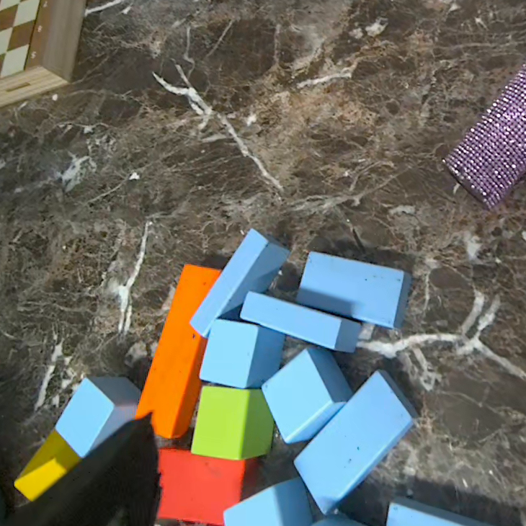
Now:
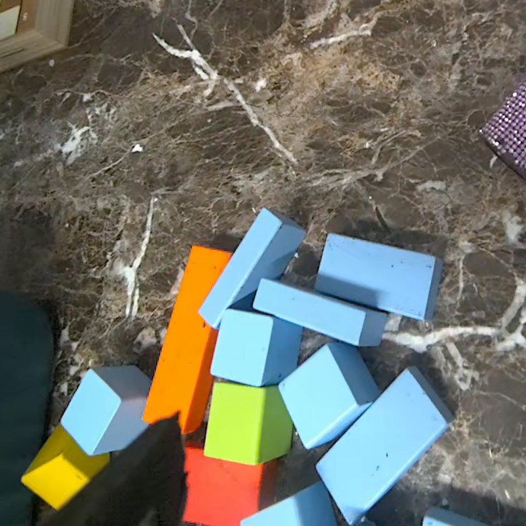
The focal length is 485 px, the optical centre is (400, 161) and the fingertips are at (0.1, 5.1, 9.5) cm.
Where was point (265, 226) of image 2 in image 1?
[252, 246]
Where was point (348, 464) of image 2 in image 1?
[323, 458]
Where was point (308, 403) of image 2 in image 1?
[287, 403]
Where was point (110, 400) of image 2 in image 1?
[104, 406]
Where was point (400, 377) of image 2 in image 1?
[371, 379]
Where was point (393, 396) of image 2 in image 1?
[364, 396]
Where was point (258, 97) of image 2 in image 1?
[248, 131]
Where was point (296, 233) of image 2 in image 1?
[280, 252]
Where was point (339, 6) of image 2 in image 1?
[324, 52]
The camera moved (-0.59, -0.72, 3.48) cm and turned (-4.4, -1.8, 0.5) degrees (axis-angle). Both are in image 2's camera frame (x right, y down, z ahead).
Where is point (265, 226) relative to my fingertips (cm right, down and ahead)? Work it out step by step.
In image 1: (252, 246)
Lens distortion: small, but non-square pixels can throw off triangulation
Estimated depth: about 25.5 cm
Right of the camera: about -7.1 cm
Down from the camera: about 3.2 cm
From the fingertips = (right, down, depth) - fingertips = (-7.1, 3.2, 25.5) - (0.1, 5.1, 9.5) = (-7.2, -1.9, 16.0) cm
Is that point where the fingertips would close? no
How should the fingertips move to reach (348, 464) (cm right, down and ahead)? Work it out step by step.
In image 1: (323, 458)
Lens distortion: small
With the camera's turn undone = (323, 458) rotated by (4.4, 1.8, -0.5) degrees = (344, 408)
Disparity in y = 408 - 464 = -56 px
Pixels from centre = 408 - 161 = 247 px
Depth = (focal length * move down - pixels from centre * move ahead) / disparity = (485 * (-0.72) - 247 * 3.48) / (-56) = (-349.2 - 859.56) / (-56) = -1208.76 / (-56) = 21.6 cm
Right of the camera: about -2.3 cm
Down from the camera: about 12.6 cm
From the fingertips = (right, down, depth) - fingertips = (-2.3, 12.6, 21.6) - (0.1, 5.1, 9.5) = (-2.4, 7.5, 12.1) cm
Is that point where the fingertips would close? no
